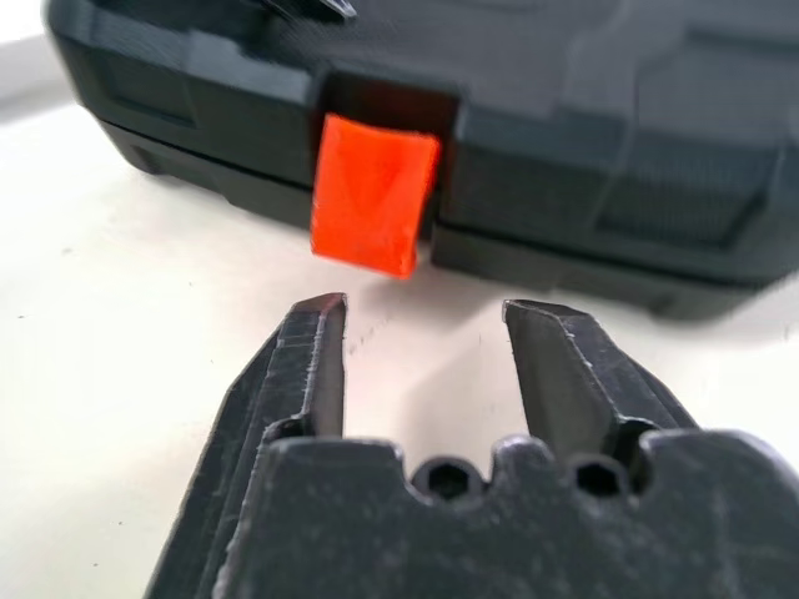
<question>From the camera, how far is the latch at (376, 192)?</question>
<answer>11.7 cm</answer>
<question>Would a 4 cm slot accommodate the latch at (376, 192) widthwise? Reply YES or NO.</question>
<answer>YES</answer>
